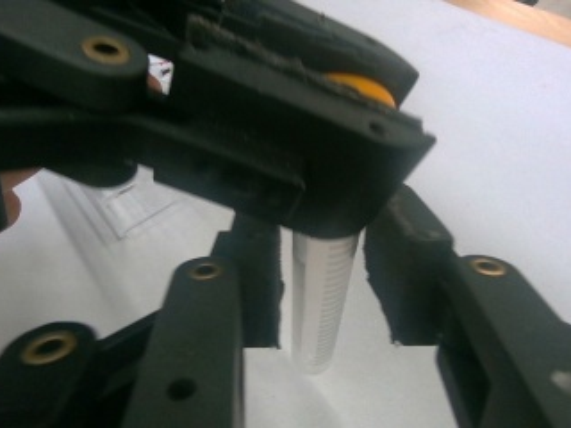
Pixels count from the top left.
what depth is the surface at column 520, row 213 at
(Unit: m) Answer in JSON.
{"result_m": 0.220}
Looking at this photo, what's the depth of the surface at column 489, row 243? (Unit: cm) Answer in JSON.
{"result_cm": 20.9}
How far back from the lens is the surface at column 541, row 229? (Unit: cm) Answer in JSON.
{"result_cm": 21.3}
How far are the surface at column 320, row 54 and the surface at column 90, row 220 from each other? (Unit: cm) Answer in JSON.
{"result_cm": 20.4}
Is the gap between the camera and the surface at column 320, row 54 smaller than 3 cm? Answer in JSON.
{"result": false}
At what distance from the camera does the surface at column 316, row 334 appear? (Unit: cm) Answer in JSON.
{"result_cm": 11.5}
